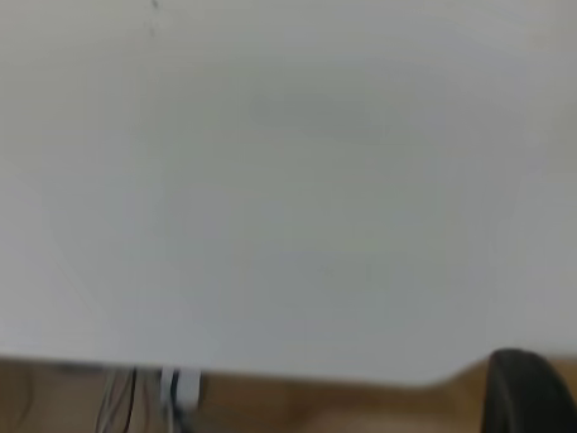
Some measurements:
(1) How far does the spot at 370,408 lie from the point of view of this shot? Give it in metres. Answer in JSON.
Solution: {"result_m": 1.205}
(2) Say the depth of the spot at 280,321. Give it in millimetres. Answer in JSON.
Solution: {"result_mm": 463}
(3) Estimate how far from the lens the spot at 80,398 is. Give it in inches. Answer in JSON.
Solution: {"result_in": 50.2}
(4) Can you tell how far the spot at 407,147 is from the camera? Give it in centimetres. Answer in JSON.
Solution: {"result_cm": 48.7}
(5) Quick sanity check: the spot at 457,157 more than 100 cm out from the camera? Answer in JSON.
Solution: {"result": false}
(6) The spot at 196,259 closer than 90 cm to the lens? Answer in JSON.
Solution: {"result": true}
